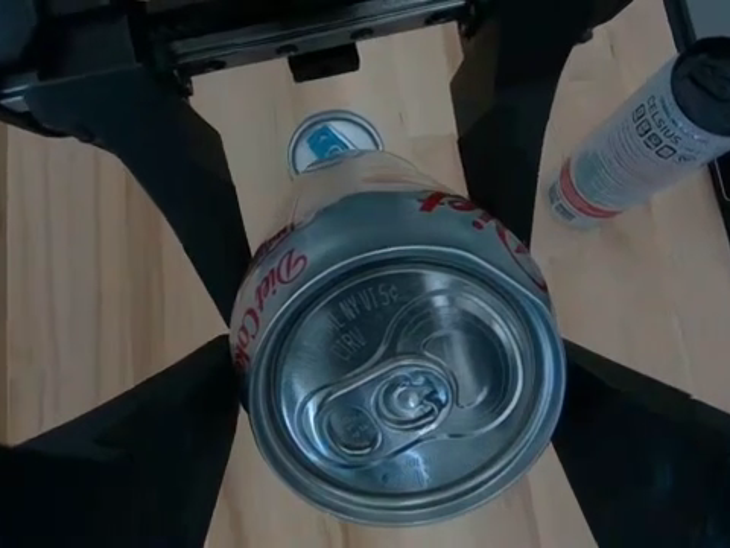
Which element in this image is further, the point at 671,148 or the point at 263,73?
the point at 263,73

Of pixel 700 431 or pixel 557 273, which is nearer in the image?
pixel 700 431

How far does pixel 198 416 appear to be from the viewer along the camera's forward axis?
75 mm

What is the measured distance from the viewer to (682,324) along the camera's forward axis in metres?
0.386

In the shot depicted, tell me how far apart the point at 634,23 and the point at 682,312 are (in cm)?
25.7

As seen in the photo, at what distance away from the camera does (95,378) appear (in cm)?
35.6

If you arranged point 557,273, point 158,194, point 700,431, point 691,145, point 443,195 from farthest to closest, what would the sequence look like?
point 557,273 → point 691,145 → point 158,194 → point 443,195 → point 700,431

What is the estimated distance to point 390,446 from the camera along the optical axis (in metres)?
0.084

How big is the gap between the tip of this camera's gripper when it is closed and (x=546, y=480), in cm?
30.6

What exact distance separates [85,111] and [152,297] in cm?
28.8

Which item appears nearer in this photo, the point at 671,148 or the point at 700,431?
the point at 700,431

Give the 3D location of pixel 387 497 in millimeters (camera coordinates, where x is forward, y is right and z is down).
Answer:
(86, 4, 39)

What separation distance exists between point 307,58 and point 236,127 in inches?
11.39

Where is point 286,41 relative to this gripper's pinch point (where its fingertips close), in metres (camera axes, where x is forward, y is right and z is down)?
(0.013, -0.028, -0.078)

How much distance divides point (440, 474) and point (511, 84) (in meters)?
0.089

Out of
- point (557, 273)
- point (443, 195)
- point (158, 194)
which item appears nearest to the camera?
point (443, 195)

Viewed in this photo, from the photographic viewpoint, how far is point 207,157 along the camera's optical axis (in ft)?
0.387

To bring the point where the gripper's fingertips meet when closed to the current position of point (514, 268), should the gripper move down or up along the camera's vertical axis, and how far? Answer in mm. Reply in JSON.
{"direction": "up", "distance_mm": 21}

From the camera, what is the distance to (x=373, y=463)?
8.5 cm

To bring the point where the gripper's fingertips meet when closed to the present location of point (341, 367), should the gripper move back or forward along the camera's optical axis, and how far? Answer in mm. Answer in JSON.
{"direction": "back", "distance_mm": 29}

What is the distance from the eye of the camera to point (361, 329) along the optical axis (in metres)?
0.080

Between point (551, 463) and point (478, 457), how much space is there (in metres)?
0.317

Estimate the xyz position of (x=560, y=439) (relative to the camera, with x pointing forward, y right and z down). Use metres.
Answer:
(0.098, 0.039, 0.033)

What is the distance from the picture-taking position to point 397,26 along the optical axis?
5.08 inches

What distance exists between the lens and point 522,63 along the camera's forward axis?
0.115 meters

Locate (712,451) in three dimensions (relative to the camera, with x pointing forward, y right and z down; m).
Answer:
(0.064, 0.045, 0.023)

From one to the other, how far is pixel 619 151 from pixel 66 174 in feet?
1.318
